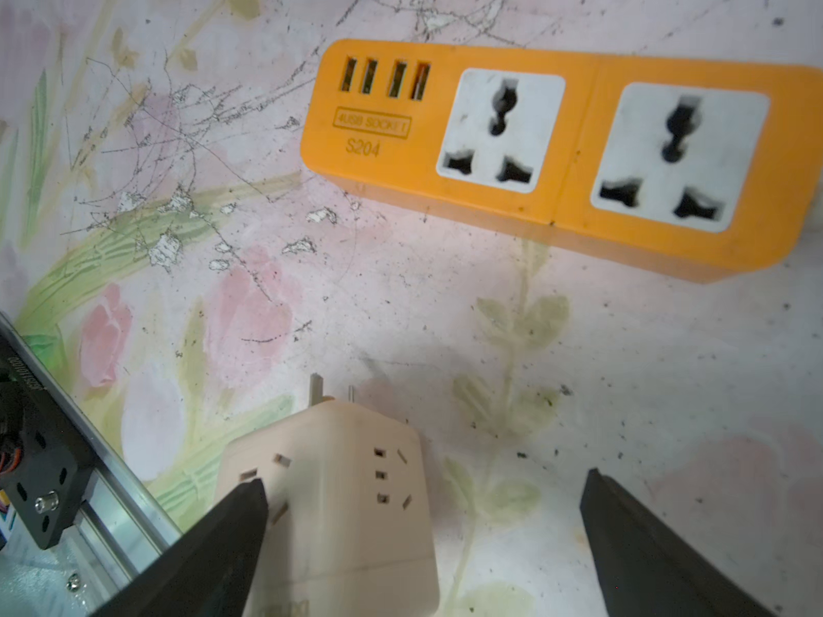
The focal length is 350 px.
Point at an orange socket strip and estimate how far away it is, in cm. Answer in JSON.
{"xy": [574, 155], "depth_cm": 10.3}
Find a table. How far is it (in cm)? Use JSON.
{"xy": [627, 347], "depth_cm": 12.3}
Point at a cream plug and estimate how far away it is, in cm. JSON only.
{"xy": [338, 497], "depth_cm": 9.0}
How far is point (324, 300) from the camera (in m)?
0.171
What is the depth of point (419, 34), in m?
0.158
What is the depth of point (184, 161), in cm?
21.3
